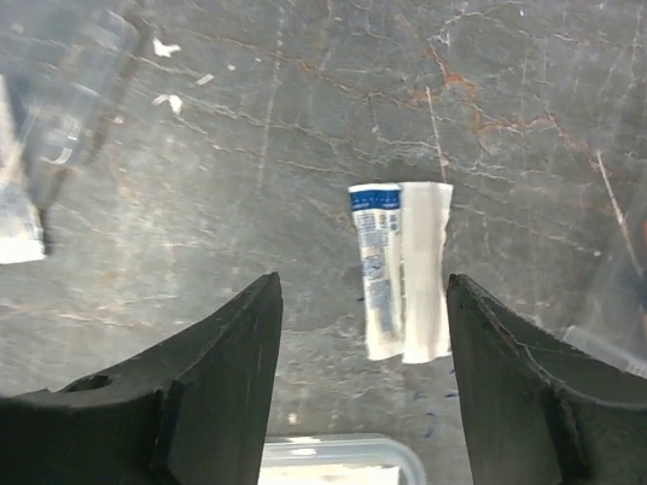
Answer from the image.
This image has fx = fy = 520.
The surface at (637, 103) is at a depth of 24 cm.
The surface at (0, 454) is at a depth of 4 cm.
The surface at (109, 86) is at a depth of 24 cm.
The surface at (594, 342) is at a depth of 25 cm.
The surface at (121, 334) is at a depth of 26 cm.
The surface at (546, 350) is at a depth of 9 cm.
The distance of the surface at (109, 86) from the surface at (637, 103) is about 25 cm.
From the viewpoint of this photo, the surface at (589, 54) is 24 cm away.
